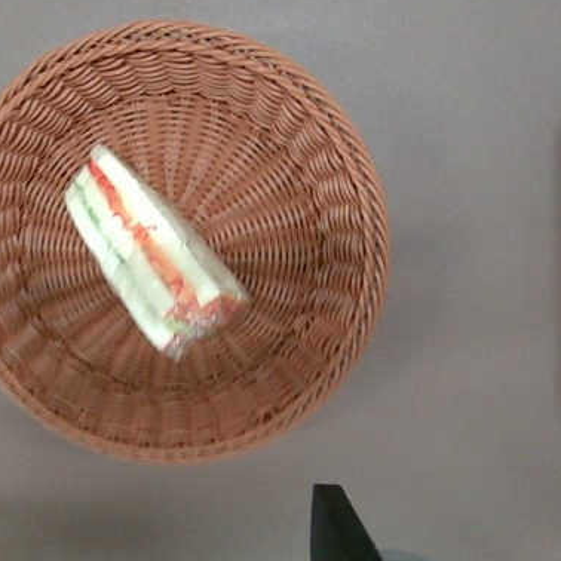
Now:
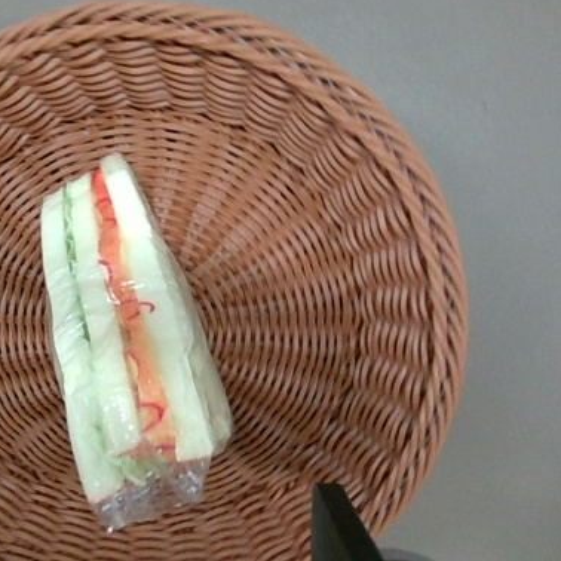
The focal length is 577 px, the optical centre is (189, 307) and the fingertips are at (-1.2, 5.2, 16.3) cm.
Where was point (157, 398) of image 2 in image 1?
[176, 276]
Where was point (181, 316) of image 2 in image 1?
[175, 225]
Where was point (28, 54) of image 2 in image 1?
[18, 105]
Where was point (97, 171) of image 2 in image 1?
[90, 162]
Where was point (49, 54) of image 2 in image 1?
[30, 99]
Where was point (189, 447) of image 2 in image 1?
[205, 294]
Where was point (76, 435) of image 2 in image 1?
[137, 317]
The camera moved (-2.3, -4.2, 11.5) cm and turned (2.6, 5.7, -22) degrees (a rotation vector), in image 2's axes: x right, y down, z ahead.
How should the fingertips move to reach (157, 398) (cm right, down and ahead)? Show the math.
In image 1: (176, 276)
Lens distortion: small
With the camera's turn undone = (176, 276) rotated by (-2.6, -5.7, 22) degrees = (127, 288)
Parallax in y = 288 − 398 = -110 px
Pixels from centre = 288 − 307 = -19 px
Depth = (focal length × move down − pixels from centre × move ahead) / parallax = (577 × (-4.2) − (-19) × 11.5) / (-110) = (-2423.4 − (-218.5)) / (-110) = -2204.9 / (-110) = 20.0 cm
Right of the camera = (x − centre x) × depth / focal length = (157 − 189) × 20.0 / 577 = -1.1 cm
Down from the camera = (y − centre y) × depth / focal length = (398 − 307) × 20.0 / 577 = 3.2 cm
From the fingertips = (right, down, depth) − fingertips = (-1.1, 3.2, 20.0) − (-1.2, 5.2, 16.3) = (0.1, -2.0, 3.7) cm
Would the fingertips close on that exact spot? no
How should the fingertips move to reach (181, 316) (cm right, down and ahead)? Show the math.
In image 1: (175, 225)
Lens distortion: small
With the camera's turn undone = (175, 225) rotated by (-2.6, -5.7, 22) degrees = (146, 240)
Parallax in y = 240 − 316 = -76 px
Pixels from centre = 240 − 307 = -67 px
Depth = (focal length × move down − pixels from centre × move ahead) / parallax = (577 × (-4.2) − (-67) × 11.5) / (-76) = (-2423.4 − (-770.5)) / (-76) = -1652.9 / (-76) = 21.7 cm
Right of the camera = (x − centre x) × depth / focal length = (181 − 189) × 21.7 / 577 = -0.3 cm
Down from the camera = (y − centre y) × depth / focal length = (316 − 307) × 21.7 / 577 = 0.3 cm
From the fingertips = (right, down, depth) − fingertips = (-0.3, 0.3, 21.7) − (-1.2, 5.2, 16.3) = (0.9, -4.9, 5.4) cm
Would the fingertips close on that exact spot? no
